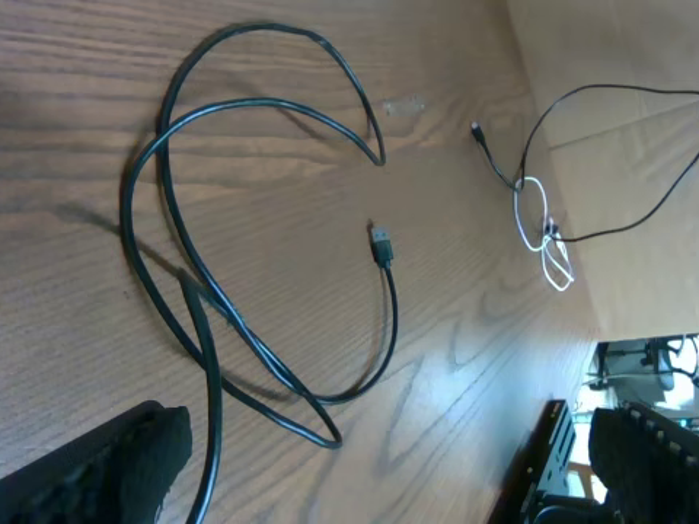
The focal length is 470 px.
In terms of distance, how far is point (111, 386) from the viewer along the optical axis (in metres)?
0.23

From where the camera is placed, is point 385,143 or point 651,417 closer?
point 651,417

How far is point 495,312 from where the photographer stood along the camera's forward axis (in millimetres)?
563

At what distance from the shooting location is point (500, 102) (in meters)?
0.71

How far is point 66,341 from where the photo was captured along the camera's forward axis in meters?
0.22

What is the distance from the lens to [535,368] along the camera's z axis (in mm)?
623

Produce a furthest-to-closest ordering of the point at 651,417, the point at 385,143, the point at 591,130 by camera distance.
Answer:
the point at 591,130, the point at 385,143, the point at 651,417

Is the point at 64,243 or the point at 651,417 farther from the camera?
the point at 64,243

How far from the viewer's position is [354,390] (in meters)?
0.35

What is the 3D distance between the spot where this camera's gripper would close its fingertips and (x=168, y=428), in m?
0.05

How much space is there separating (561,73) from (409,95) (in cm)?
48.8

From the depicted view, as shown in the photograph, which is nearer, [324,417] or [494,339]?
[324,417]

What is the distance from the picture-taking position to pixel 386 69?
1.549 feet

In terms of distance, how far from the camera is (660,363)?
3.26m

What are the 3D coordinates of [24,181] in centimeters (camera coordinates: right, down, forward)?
(-14.2, -3.5, 22.0)

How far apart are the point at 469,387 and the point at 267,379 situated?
0.852ft

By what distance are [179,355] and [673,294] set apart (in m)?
0.90

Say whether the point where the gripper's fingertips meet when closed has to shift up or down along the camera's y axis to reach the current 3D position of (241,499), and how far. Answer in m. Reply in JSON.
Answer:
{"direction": "down", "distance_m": 0.098}

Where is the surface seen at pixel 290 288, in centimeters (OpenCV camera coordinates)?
(-3.9, 1.8, 32.4)

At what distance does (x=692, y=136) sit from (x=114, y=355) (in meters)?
0.88

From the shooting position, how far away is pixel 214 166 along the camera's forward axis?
11.68 inches

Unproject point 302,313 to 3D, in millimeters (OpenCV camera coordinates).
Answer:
(-31, 35, 327)

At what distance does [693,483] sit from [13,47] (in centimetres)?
29.1

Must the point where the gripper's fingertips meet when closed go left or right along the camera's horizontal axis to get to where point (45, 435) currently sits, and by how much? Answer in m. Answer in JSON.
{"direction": "left", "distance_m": 0.134}

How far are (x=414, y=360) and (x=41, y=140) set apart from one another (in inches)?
12.15

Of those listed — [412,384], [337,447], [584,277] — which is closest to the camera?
[337,447]

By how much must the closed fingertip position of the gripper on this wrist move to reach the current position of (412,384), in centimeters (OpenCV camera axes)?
(4.7, 7.3, 31.3)
